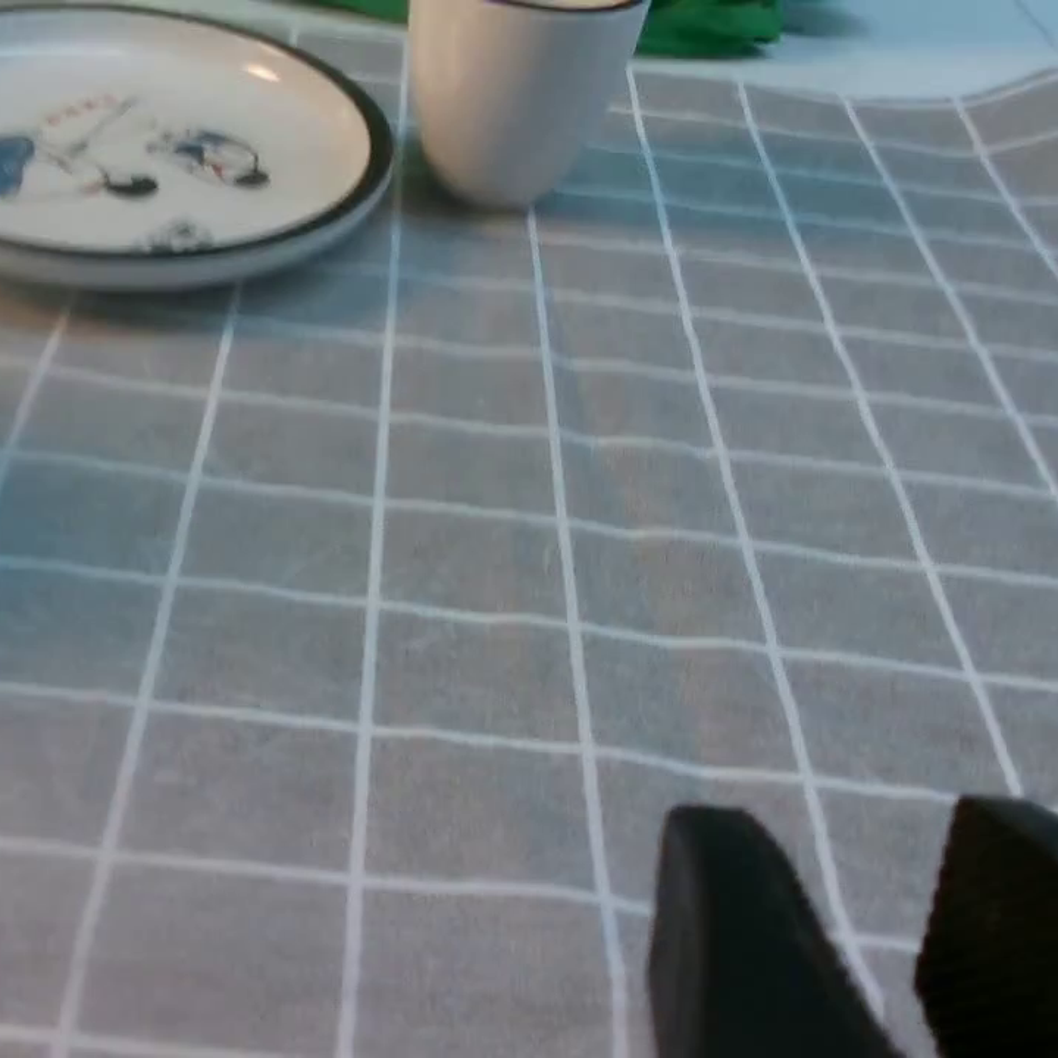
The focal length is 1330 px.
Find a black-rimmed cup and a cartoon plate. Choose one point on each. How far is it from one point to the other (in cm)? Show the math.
Black-rimmed cup: pixel (517, 102), depth ≈ 43.3 cm
Cartoon plate: pixel (94, 131), depth ≈ 47.3 cm
Offset across the image ≈ 14.5 cm
Depth offset = 47.3 − 43.3 = 4.0 cm
Straight-line distance = √(offset across the image² + depth offset²) = √(14.5² + 4.0²) = 15.0 cm
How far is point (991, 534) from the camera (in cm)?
36.9
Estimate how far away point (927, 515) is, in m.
0.373
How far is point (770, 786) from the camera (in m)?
0.292
